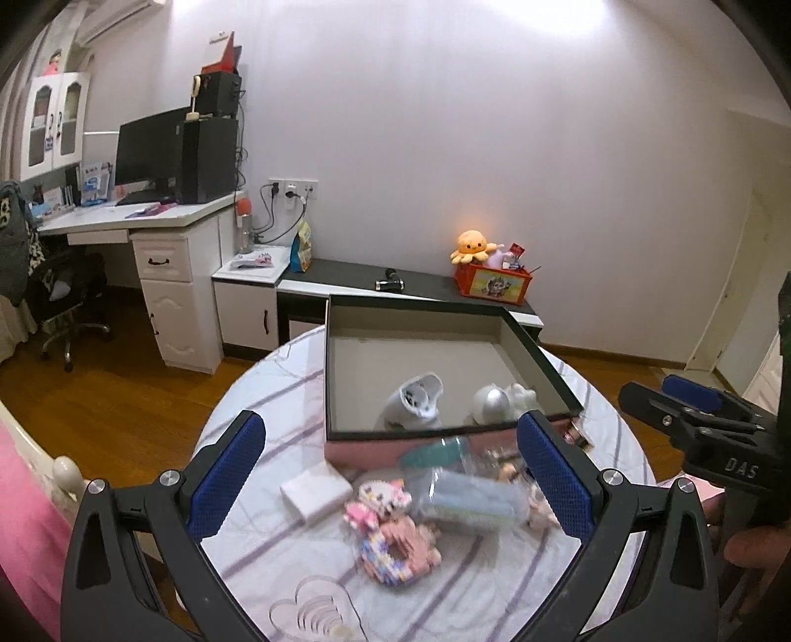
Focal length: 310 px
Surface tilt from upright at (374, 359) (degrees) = 90
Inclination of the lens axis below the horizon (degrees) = 31
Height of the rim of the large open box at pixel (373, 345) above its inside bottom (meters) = 0.050
